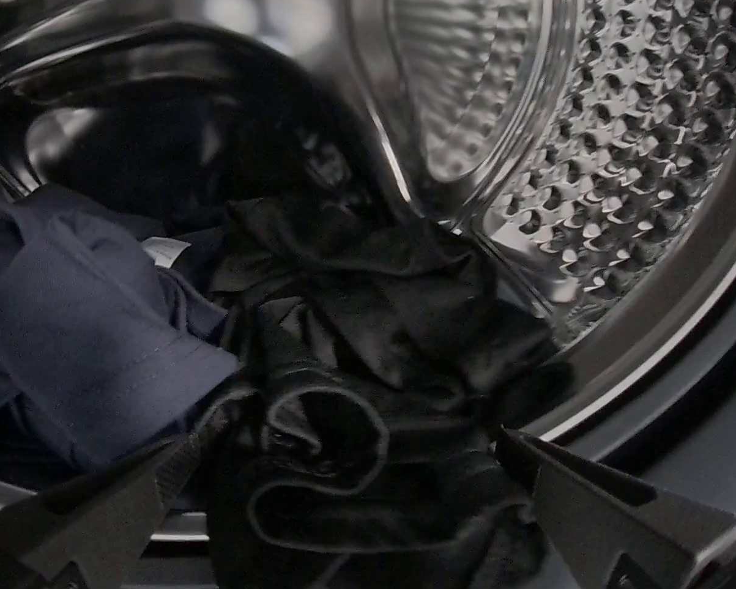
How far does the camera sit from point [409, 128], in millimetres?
221 millimetres
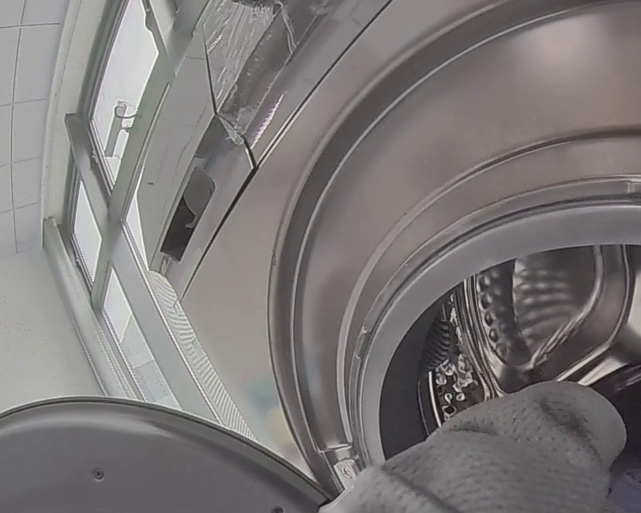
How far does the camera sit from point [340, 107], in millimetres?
188 millimetres
